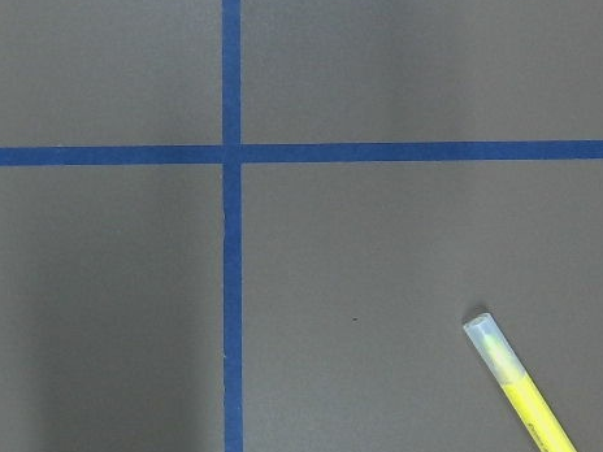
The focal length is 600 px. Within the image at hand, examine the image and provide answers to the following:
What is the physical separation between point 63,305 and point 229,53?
6.50 inches

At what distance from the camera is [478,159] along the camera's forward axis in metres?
0.330

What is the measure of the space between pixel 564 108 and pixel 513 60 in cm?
3.8

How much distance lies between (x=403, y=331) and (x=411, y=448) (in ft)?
0.207

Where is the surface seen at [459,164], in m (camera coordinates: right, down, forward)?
(0.085, -0.033, 0.330)

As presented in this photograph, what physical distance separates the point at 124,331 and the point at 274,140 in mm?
133

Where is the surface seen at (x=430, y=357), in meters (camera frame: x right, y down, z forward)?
(0.070, 0.071, 0.328)

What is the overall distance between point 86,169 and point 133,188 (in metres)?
0.028

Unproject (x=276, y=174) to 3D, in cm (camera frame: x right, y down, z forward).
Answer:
(-1.4, -2.8, 32.6)

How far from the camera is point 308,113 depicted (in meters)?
0.327

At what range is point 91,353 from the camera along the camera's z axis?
1.052 ft

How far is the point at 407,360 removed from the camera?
1.073 ft

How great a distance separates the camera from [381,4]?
12.98 inches

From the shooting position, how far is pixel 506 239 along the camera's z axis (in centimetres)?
33.0

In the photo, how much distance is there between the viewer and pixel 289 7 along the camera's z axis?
328 mm

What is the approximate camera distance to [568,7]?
1.094 feet

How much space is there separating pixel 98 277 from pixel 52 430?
87mm

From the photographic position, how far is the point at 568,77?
1.092 feet
